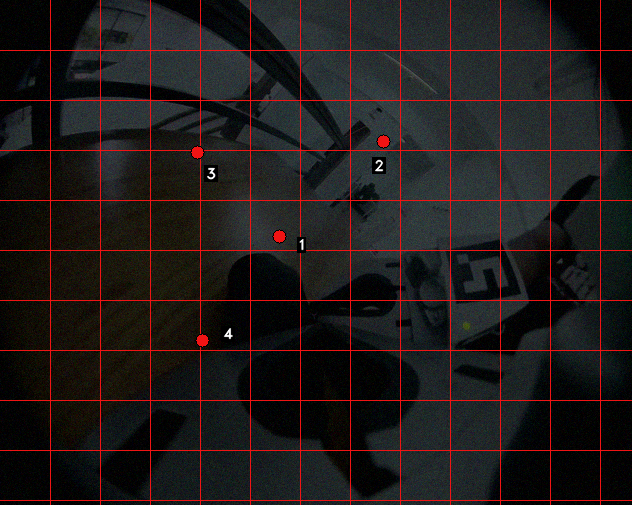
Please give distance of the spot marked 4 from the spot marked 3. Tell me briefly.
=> Roughly 30.8 centimeters.
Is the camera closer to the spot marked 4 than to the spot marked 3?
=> yep
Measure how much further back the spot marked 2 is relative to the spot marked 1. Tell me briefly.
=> 225.9 centimeters, approximately.
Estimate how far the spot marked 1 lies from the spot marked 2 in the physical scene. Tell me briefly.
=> roughly 346.3 centimeters
